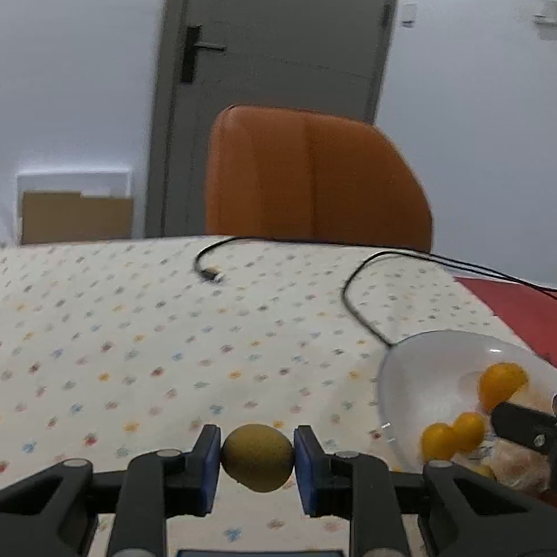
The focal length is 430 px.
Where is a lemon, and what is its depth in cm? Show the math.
Position in the image: (257, 458)
Edges: (242, 485), (274, 427)
Apparent span = √((274 − 242)² + (485 − 427)²) = 66 px
Actual span ≈ 2.1 cm
Depth = focal length × actual span / apparent span = 430 × 2.1 / 66 = 13.7 cm
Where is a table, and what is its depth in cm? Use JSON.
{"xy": [34, 353], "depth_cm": 28.6}
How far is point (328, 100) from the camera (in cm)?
152.0
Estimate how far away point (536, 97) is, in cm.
80.8
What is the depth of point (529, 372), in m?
0.303
